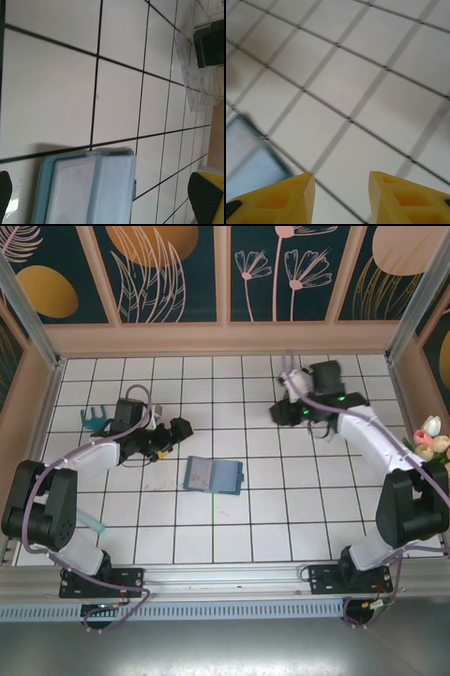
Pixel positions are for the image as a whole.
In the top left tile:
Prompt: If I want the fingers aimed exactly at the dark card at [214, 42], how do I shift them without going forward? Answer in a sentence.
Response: Relative to where the gripper currently aims, the dark card at [214, 42] lies 218 mm right and 38 mm up.

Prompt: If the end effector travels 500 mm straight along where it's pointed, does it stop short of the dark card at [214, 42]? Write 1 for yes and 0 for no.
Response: 0

